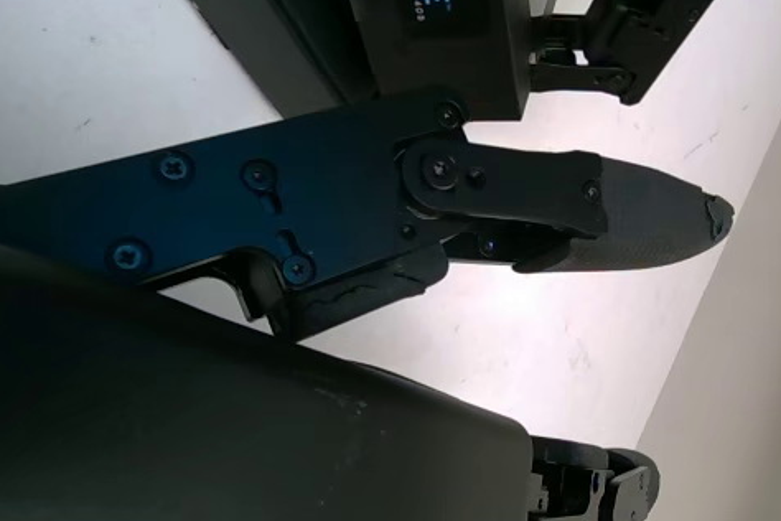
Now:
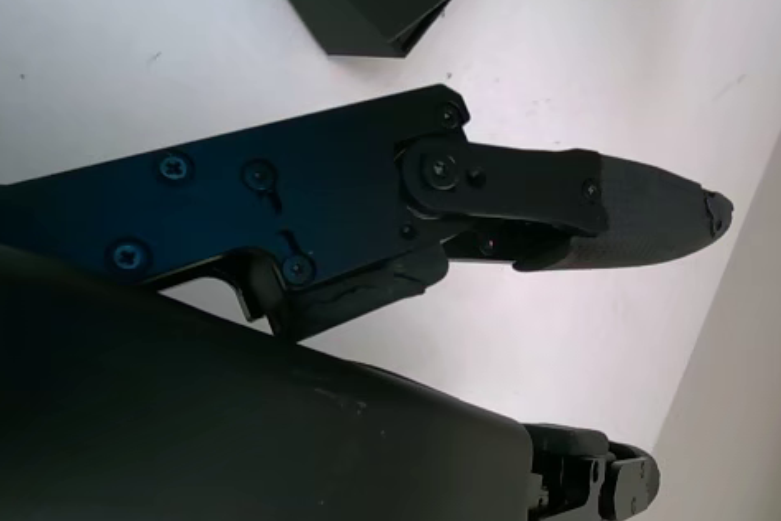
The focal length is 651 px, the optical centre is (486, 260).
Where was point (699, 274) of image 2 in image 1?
[669, 317]
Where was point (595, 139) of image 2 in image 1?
hidden
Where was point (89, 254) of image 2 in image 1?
on the gripper
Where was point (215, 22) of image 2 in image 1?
[157, 87]
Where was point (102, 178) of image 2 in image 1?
on the gripper
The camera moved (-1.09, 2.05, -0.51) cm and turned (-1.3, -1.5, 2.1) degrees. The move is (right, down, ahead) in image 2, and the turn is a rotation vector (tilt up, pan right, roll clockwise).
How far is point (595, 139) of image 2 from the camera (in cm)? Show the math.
In image 1: hidden, so can't triangulate
Depth: about 39.1 cm
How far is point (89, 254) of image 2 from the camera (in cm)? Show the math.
In image 1: it moves with the camera, so can't triangulate
Depth: about 6.4 cm
